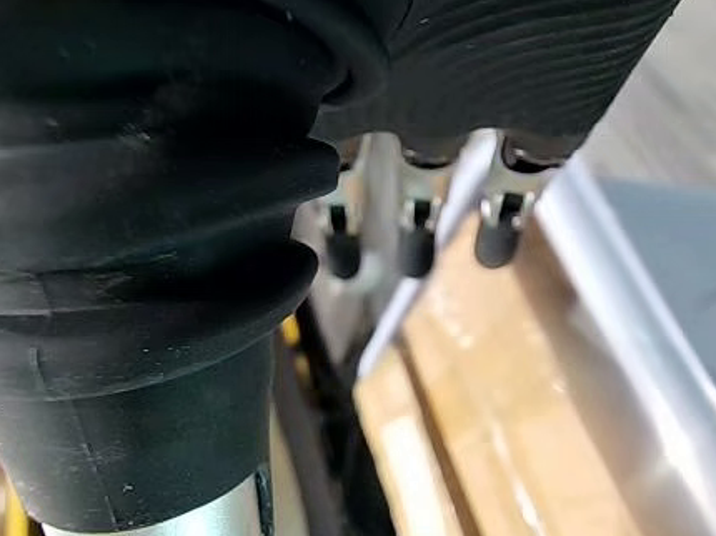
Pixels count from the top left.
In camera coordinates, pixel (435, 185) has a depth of 6 inches.
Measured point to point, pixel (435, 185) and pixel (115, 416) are 4 inches apart.
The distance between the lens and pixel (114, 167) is 2 inches.
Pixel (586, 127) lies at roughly 4 inches from the camera.
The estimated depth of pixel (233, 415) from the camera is 3 inches.
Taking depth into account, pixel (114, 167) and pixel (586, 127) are 3 inches apart.
